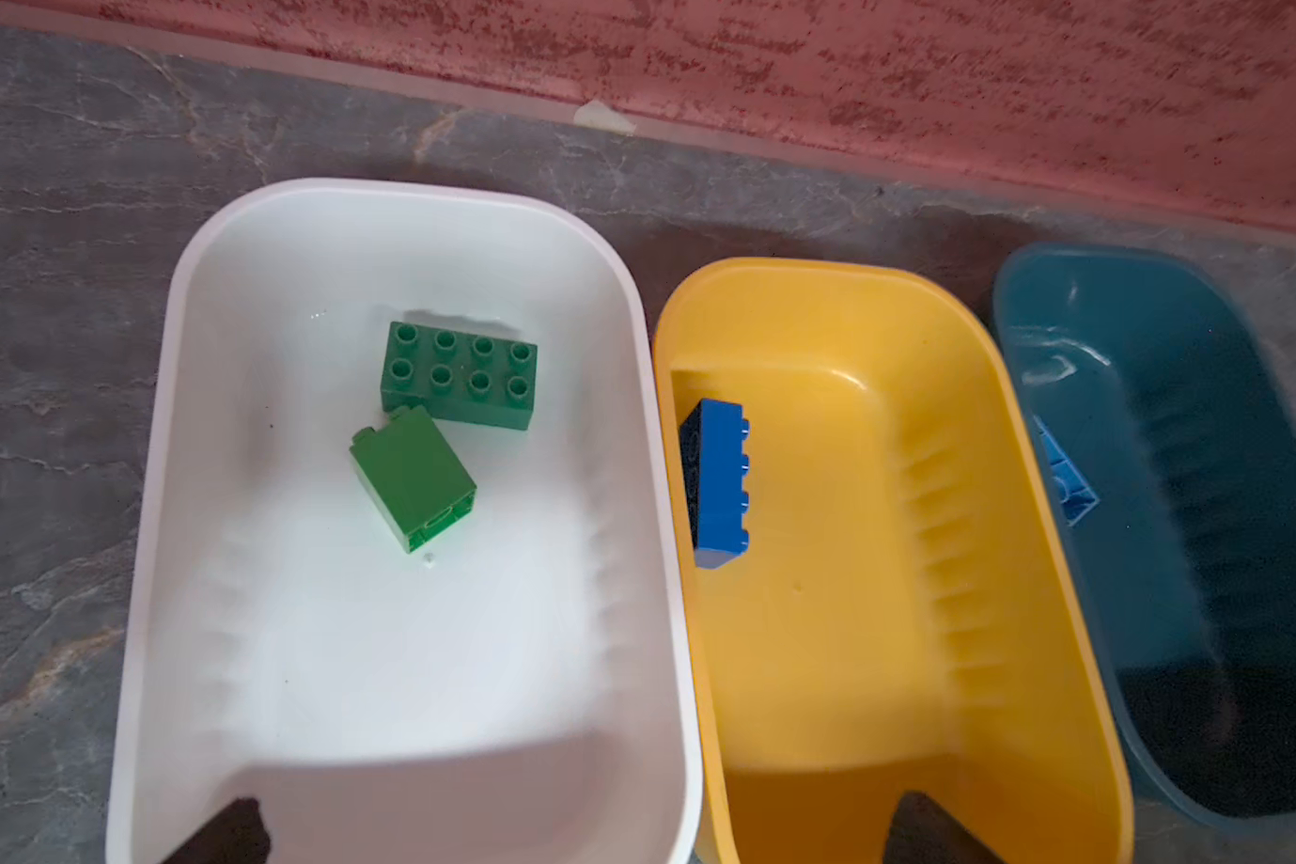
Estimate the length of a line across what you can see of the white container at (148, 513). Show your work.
Real size ≈ 16.5 cm
Opposite edges: (131, 595), (686, 633)
Size in the image = √((686 - 131)² + (633 - 595)²) = 556 px
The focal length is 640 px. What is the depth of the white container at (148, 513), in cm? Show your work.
Distance = focal length × real size / size in the image = 640 × 16.5 / 556 = 19.0 cm
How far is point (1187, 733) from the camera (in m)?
0.315
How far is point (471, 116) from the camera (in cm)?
34.0
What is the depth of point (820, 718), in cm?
27.7
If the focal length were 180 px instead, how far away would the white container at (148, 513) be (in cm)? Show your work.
Distance = focal length × real size / size in the image = 180 × 16.5 / 556 = 5.3 cm
